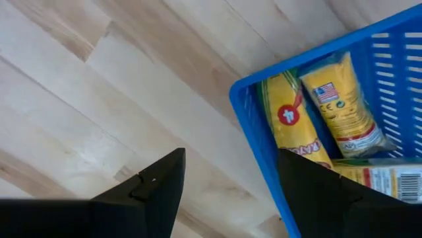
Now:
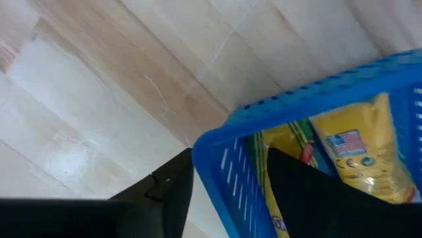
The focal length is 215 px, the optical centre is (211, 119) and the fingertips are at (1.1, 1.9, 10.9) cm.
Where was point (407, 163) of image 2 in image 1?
[370, 108]
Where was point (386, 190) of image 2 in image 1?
[354, 124]
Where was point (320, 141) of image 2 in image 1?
[309, 93]
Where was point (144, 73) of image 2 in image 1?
[184, 56]
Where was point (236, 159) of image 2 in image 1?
[252, 105]
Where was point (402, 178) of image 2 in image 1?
[365, 116]
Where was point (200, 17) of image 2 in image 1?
[220, 12]
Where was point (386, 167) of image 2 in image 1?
[352, 107]
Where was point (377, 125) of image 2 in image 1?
[344, 78]
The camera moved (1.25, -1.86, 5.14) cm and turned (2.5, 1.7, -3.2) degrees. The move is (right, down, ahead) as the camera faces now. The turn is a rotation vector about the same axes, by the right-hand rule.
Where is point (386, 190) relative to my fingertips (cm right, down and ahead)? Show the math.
Same point in image 1: (354, 124)
Lens distortion: small
With the camera's turn undone = (354, 124) rotated by (-2.5, -1.7, 3.2) degrees = (345, 141)
Shift in y = 141 - 190 = -49 px
Pixels from centre = 141 - 119 = 22 px
Depth = (focal length · move down - pixels from centre · move ahead) / shift = (215 · (-1.86) - 22 · 5.14) / (-49) = (-399.9 - 113.08) / (-49) = -512.98 / (-49) = 10.5 cm
Right of the camera ≈ 8.7 cm
Down from the camera ≈ 3.5 cm
Offset = (right, down, depth) - fingertips = (8.7, 3.5, 10.5) - (1.1, 1.9, 10.9) = (7.6, 1.6, -0.4) cm
If I closed now, would that point be between the fingertips? no
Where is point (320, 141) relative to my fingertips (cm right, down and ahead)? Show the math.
Same point in image 1: (309, 93)
Lens distortion: small
With the camera's turn undone = (309, 93) rotated by (-2.5, -1.7, 3.2) degrees = (302, 108)
Shift in y = 108 - 141 = -33 px
Pixels from centre = 108 - 119 = -11 px
Depth = (focal length · move down - pixels from centre · move ahead) / shift = (215 · (-1.86) - (-11) · 5.14) / (-33) = (-399.9 - (-56.54)) / (-33) = -343.36 / (-33) = 10.4 cm
Right of the camera = (x - centre x) · depth / focal length = (320 - 211) · 10.4 / 215 = 5.3 cm
Down from the camera = (y - centre y) · depth / focal length = (141 - 119) · 10.4 / 215 = 1.1 cm
Offset = (right, down, depth) - fingertips = (5.3, 1.1, 10.4) - (1.1, 1.9, 10.9) = (4.2, -0.8, -0.5) cm
If I closed now, would that point be between the fingertips? maybe
